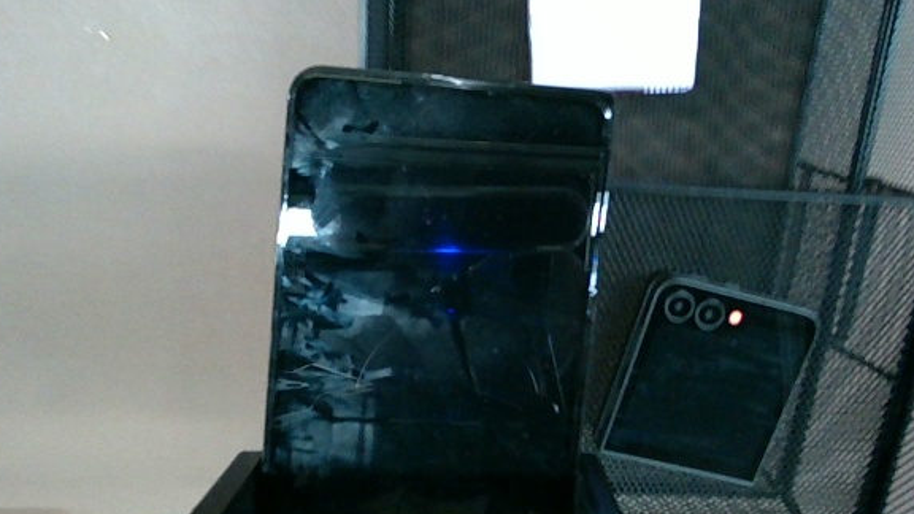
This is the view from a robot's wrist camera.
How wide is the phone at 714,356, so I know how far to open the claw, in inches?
2.8 inches
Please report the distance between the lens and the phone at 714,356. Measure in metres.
0.252 metres
